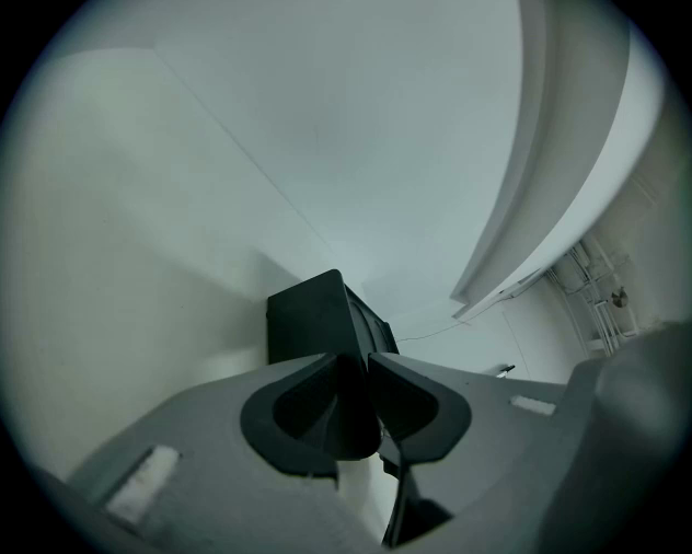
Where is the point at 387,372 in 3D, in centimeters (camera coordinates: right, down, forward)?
(2.1, 5.0, 7.8)

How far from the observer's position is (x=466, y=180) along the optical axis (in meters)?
0.311

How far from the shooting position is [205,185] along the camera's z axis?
0.108 meters

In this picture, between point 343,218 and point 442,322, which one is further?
point 442,322

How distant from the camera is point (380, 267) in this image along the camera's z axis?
22.68 inches

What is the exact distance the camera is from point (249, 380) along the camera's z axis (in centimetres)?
6.2

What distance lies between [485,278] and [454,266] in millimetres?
360

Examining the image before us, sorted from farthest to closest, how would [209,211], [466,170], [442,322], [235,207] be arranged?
[442,322] → [466,170] → [235,207] → [209,211]

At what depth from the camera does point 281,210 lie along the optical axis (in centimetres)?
23.4

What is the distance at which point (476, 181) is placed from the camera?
0.317 meters

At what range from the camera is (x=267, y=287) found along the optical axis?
152mm

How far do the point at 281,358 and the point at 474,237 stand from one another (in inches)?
29.14

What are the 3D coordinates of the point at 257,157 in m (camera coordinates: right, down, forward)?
(-0.127, -0.173, 0.191)

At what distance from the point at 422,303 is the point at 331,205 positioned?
3.882 ft

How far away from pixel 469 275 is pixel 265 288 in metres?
1.187

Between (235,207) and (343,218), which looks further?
(343,218)

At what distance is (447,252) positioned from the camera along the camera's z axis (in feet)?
1.972

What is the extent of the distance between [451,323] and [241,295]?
7.162ft

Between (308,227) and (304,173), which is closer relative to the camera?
(304,173)

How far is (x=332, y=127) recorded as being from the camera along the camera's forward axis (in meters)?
0.186

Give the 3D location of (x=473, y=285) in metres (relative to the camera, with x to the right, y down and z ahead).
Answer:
(0.961, 0.063, 1.067)

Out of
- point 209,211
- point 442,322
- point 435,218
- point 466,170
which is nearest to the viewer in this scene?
point 209,211

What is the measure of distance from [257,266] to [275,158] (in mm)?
175
